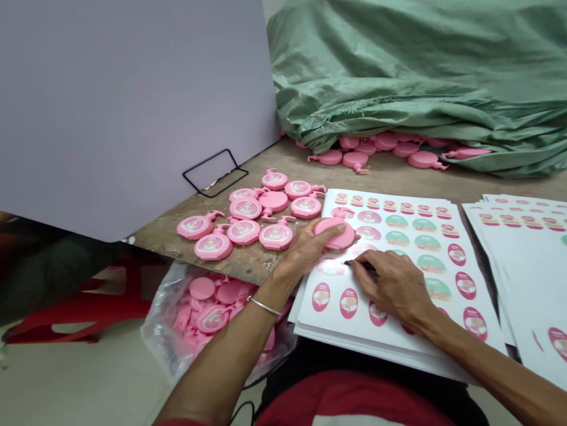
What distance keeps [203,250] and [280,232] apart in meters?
0.15

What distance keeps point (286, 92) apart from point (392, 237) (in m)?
0.54

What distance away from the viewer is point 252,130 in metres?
0.59

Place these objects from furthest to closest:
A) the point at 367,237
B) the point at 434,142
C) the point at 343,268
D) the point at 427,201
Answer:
the point at 434,142 → the point at 427,201 → the point at 367,237 → the point at 343,268

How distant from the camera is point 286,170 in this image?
0.52 meters

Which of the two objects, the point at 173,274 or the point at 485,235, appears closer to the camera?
the point at 485,235

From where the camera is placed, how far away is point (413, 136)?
1.644 ft

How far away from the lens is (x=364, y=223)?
34.7 centimetres

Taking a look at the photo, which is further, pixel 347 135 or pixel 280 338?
pixel 347 135

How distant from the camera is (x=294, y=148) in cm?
58.5

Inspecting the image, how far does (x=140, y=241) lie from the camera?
41.6 cm

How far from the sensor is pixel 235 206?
15.33 inches

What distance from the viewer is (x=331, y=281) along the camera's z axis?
0.921 ft

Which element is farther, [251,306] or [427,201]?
[427,201]

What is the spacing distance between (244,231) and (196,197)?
0.717 ft

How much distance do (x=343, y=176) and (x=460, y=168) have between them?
311 millimetres

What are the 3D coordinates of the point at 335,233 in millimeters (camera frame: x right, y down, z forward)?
(79, 42, 276)

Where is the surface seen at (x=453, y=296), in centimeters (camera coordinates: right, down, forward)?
(24.1, 15.8, 24.7)

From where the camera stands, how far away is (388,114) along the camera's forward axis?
38.7cm

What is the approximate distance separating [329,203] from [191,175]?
13.13 inches

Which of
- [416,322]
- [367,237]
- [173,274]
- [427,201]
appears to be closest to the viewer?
[416,322]

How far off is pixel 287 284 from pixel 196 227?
0.24m

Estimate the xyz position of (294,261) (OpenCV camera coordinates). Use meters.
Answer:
(0.016, 0.089, 0.252)
